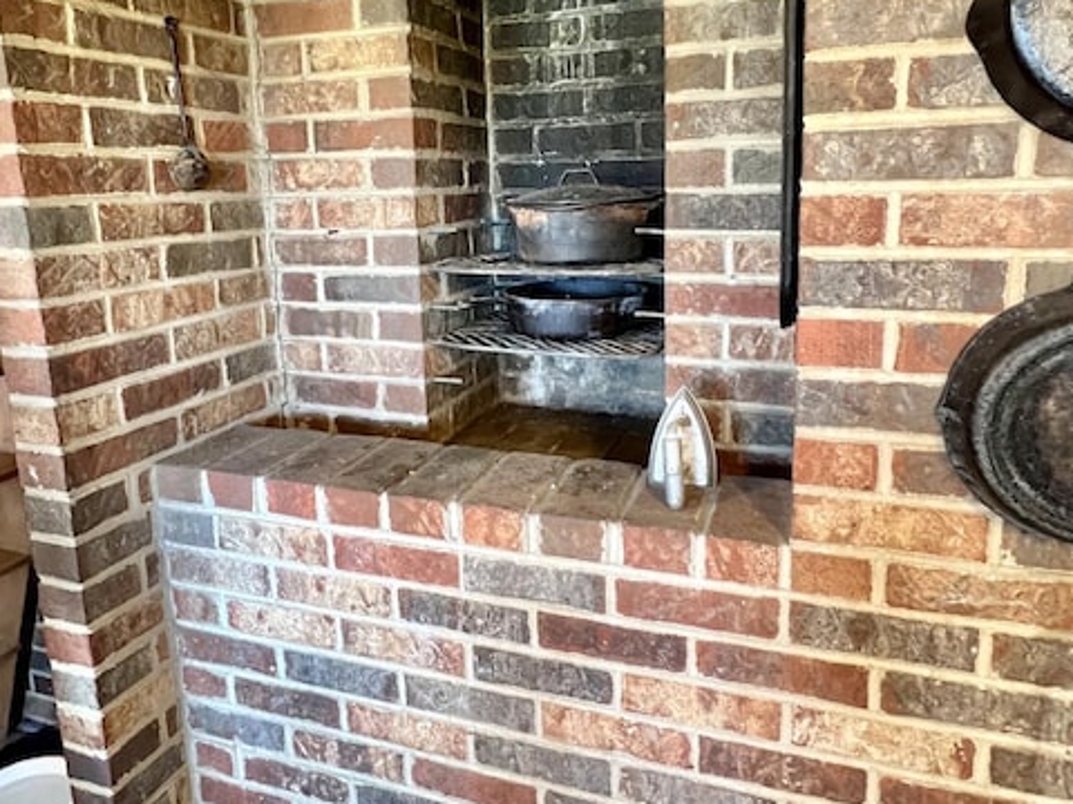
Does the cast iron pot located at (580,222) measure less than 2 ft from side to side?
Yes
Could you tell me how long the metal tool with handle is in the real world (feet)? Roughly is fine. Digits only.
1
